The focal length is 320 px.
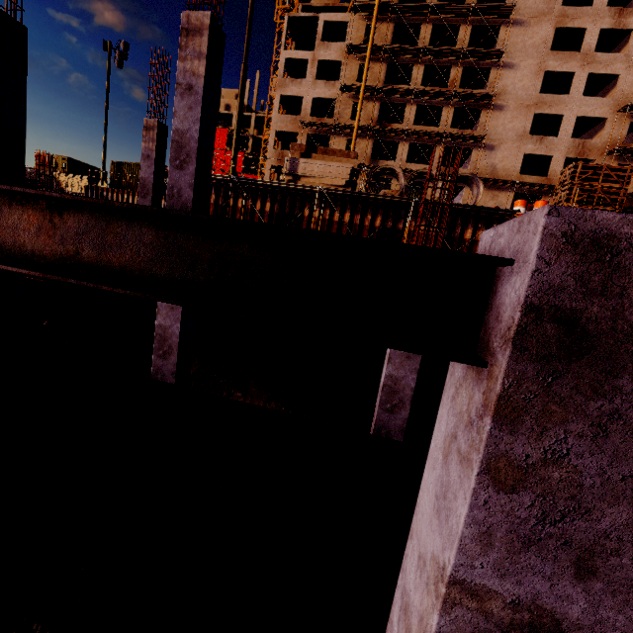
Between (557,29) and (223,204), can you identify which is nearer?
(223,204)

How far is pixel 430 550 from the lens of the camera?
1.32 m

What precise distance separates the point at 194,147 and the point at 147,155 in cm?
733

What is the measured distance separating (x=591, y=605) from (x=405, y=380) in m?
5.09

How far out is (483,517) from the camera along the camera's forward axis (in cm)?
104

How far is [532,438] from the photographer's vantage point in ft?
3.22

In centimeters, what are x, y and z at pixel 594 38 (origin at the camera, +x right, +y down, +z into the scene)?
(2753, -2753, 3130)

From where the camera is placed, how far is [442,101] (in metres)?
34.6

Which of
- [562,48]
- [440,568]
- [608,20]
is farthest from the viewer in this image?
[562,48]

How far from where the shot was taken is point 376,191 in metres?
32.3

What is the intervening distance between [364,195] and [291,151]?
26.7 feet

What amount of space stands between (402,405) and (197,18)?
8.28 metres

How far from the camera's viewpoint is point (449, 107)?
34312 mm

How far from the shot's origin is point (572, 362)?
0.93 m

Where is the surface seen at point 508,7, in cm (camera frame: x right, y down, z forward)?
(1899, -3052, 3125)

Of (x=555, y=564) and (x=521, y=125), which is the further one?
(x=521, y=125)

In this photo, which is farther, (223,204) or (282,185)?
(223,204)

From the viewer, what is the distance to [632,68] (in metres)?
31.0

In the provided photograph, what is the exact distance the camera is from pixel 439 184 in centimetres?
1457

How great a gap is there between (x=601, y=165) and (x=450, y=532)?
60.8ft

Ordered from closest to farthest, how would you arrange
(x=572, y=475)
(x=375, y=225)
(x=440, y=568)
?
(x=572, y=475)
(x=440, y=568)
(x=375, y=225)

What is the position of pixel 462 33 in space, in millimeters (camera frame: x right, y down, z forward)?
(15413, -29937, 33438)

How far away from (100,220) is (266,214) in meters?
15.1
